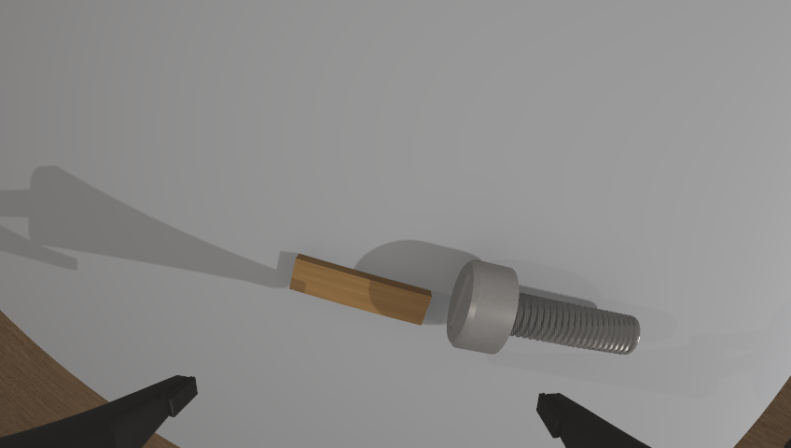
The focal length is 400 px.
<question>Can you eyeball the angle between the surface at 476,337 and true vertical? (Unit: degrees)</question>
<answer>73</answer>
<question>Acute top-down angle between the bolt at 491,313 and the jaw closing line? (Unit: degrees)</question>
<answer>13</answer>
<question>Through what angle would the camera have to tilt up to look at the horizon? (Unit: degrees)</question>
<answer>75</answer>
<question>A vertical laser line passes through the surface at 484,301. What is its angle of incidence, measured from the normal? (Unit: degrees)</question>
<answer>30</answer>
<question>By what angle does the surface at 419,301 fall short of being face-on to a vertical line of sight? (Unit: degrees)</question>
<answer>0</answer>
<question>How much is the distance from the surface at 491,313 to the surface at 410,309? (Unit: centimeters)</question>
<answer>4.4</answer>
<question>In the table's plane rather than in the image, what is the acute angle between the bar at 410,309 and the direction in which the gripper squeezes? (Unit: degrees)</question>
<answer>15</answer>
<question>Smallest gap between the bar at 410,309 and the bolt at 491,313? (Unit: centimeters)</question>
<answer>0.9</answer>
